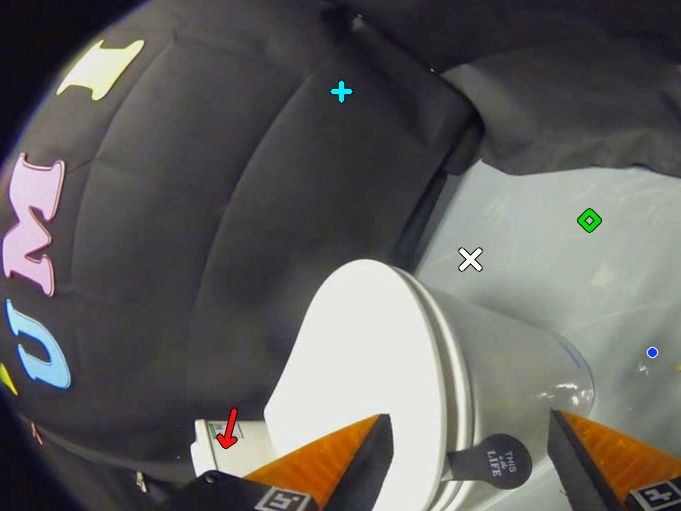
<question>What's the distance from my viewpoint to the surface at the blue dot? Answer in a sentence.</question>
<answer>I'd estimate 32.8 centimetres.</answer>
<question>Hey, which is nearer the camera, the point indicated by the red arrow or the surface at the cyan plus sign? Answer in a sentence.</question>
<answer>It looks like the point indicated by the red arrow is nearer.</answer>
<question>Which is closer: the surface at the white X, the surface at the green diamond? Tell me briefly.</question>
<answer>The surface at the green diamond, it seems.</answer>
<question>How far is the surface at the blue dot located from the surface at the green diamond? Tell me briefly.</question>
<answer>roughly 36.3 centimetres</answer>
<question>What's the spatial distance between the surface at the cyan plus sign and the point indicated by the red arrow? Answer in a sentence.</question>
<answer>It comes to 89.6 centimetres.</answer>
